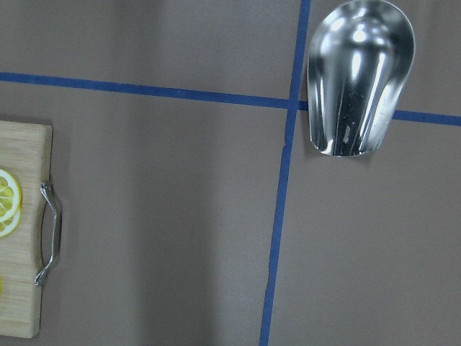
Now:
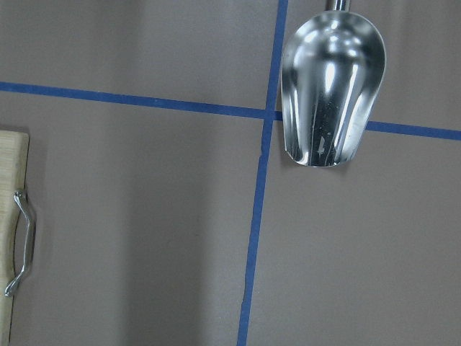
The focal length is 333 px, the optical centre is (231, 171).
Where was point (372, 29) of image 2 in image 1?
[401, 17]
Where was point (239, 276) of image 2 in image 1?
[263, 264]
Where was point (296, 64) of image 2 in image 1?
[322, 52]
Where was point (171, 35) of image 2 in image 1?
[192, 24]
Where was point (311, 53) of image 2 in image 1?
[338, 41]
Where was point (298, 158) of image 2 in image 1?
[323, 148]
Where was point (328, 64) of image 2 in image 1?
[355, 53]
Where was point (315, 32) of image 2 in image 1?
[343, 20]
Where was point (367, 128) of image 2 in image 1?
[393, 117]
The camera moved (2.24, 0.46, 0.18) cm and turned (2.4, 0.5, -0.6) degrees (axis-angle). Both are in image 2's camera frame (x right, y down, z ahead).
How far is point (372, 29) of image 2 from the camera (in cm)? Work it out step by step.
Same point in image 1: (401, 17)
Lens distortion: small
With the camera's turn undone = (401, 17) rotated by (-2.4, -0.5, 0.6) degrees = (396, 36)
Disparity in x = 396 − 372 = 24 px
Pixels from centre = 396 − 231 = 165 px
Depth = (focal length × move right − pixels from centre × move ahead) / disparity = (333 × 2.24 − 165 × 0.18) / 24 = (745.92 − 29.7) / 24 = 716.22 / 24 = 29.8 cm
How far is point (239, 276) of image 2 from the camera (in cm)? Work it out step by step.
Same point in image 1: (263, 264)
Lens distortion: small
With the camera's turn undone = (263, 264) rotated by (-2.4, -0.5, 0.6) degrees = (259, 279)
Disparity in x = 259 − 239 = 20 px
Pixels from centre = 259 − 231 = 28 px
Depth = (focal length × move right − pixels from centre × move ahead) / disparity = (333 × 2.24 − 28 × 0.18) / 20 = (745.92 − 5.04) / 20 = 740.88 / 20 = 37.0 cm
